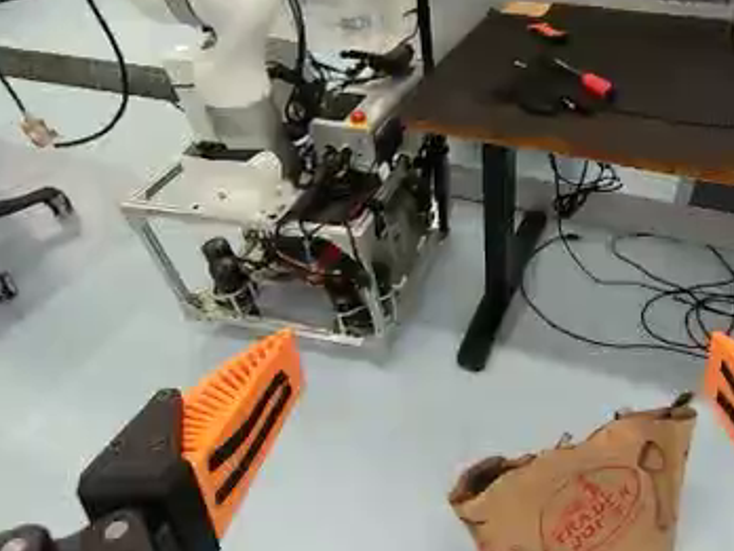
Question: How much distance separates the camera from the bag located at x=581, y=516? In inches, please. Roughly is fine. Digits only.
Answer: 29

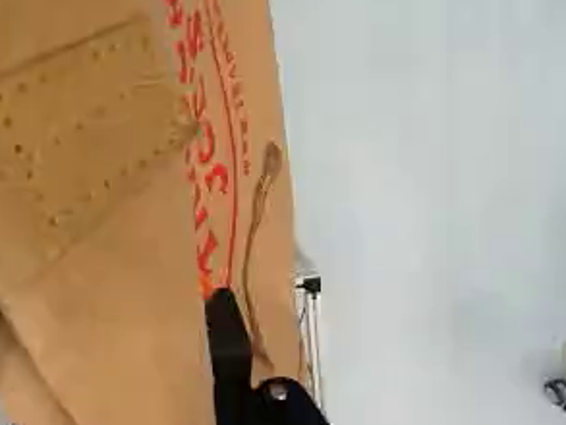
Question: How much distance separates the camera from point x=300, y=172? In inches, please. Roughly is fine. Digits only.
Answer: 48

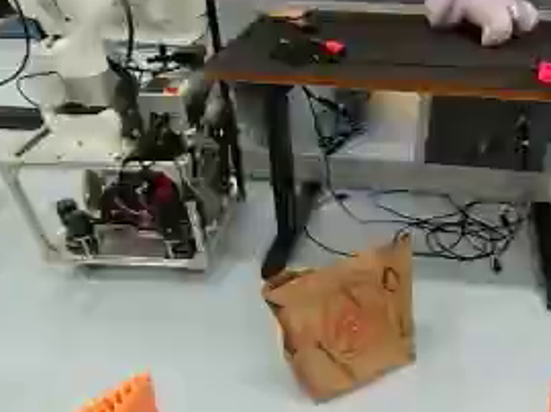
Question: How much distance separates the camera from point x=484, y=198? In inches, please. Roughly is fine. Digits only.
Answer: 73

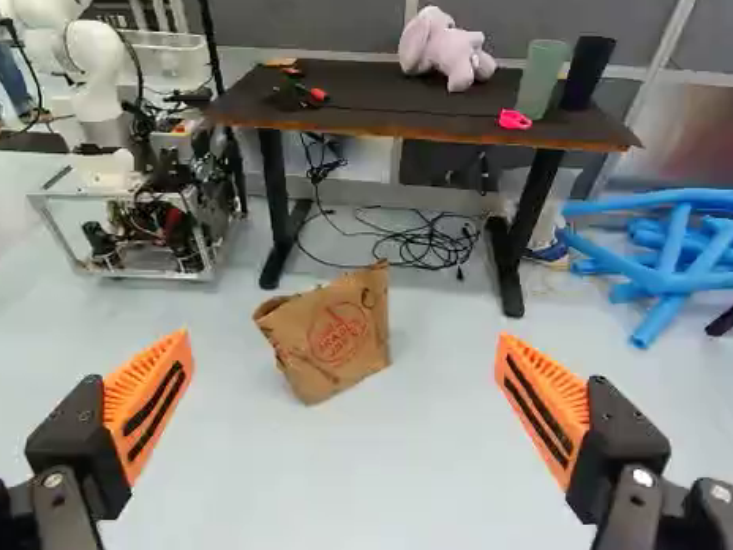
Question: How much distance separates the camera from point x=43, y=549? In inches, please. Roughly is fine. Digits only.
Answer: 3

